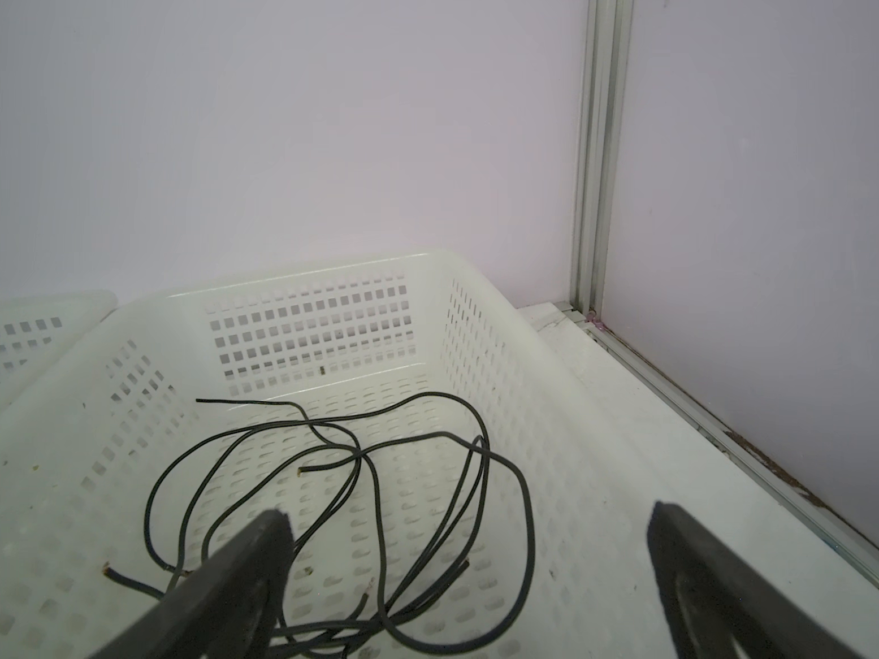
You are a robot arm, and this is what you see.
> After a 2.5 centimeters push forward along its pointing axis, is the end effector still shy of the white basket at (32, 521)?
Yes.
> Sideways adjustment for the white basket at (32, 521)?
Left: 19.0 centimeters.
